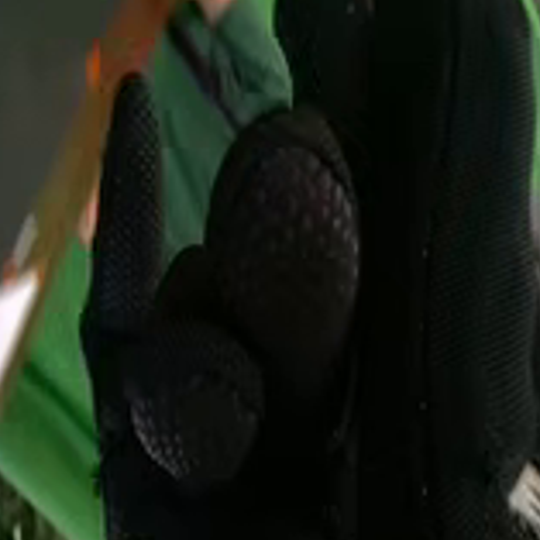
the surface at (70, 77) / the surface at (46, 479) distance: 128.4 centimeters
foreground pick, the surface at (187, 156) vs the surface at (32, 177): the surface at (32, 177)
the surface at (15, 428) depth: 128.5 centimeters
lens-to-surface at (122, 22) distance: 31.4 centimeters
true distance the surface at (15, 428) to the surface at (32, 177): 127.0 centimeters
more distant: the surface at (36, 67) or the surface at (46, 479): the surface at (46, 479)
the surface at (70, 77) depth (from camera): 27.2 centimeters
